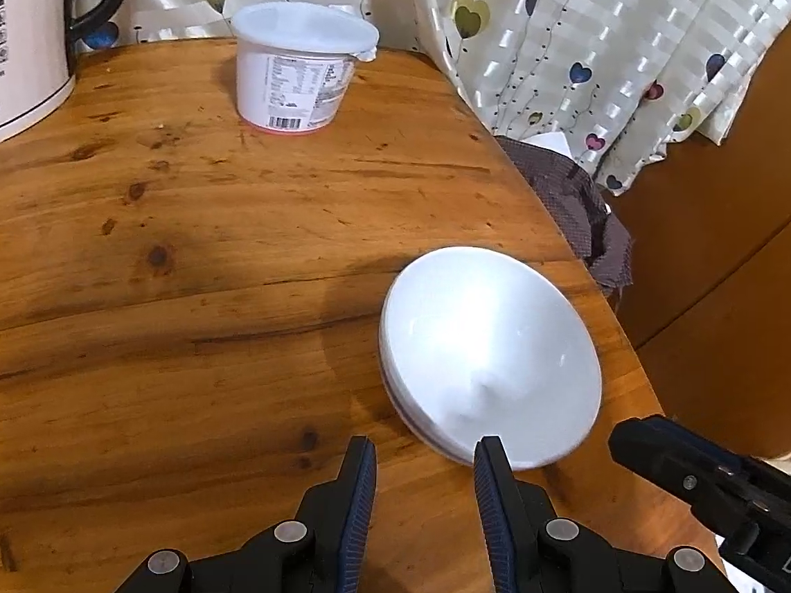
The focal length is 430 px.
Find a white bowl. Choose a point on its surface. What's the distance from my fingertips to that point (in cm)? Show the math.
Where the fingertips would meet: pixel (420, 452), depth ≈ 13.1 cm
White bowl: pixel (483, 347), depth ≈ 23.2 cm
Forward = object depth - fingertip depth = 23.2 - 13.1 = 10.1 cm
Right of the fingertips ≈ 3.5 cm
Down from the fingertips ≈ -3.2 cm
Straight-line distance = √(forward² + right² + down²) = √(10.1² + 3.5² + (-3.2)²) = 11.2 cm
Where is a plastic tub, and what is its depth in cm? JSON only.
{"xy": [298, 50], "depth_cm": 23.4}
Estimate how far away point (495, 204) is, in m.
0.348
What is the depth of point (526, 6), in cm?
43.8
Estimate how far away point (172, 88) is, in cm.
29.4
